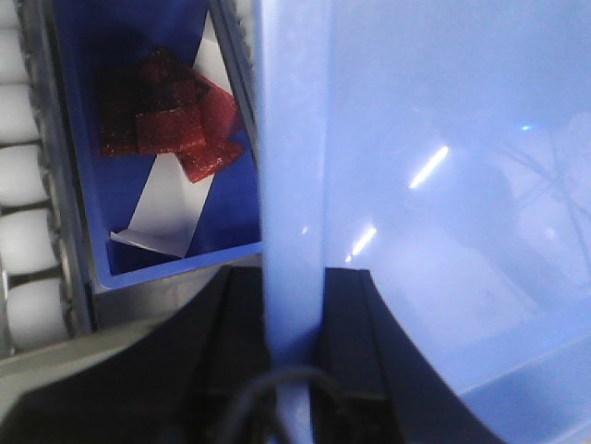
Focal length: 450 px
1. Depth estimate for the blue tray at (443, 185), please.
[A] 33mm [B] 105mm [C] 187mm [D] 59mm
C
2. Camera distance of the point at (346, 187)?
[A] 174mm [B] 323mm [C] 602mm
A
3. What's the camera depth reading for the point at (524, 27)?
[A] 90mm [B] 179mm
B
